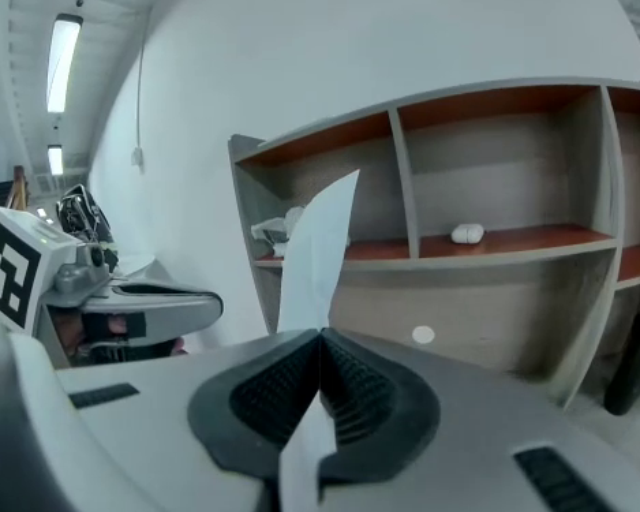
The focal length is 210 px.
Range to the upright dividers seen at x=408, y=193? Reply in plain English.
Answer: As far as I can tell, the upright dividers seen at x=408, y=193 are 9.6 inches from the camera.
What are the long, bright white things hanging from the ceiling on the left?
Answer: Ceiling lights
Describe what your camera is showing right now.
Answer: Your gripper is holding a white, paper-like piece in its dark jaws, in front of a grey shelving unit with reddish-brown shelf surfaces against a white wall.
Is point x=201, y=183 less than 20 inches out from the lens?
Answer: No
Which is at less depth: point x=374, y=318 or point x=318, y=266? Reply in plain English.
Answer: Of point x=318, y=266 and point x=374, y=318, the one nearer the lens is point x=318, y=266.
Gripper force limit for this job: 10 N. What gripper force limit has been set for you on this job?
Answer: The gripper force limit is 10 N.
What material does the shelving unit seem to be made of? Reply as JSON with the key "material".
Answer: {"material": "wood"}
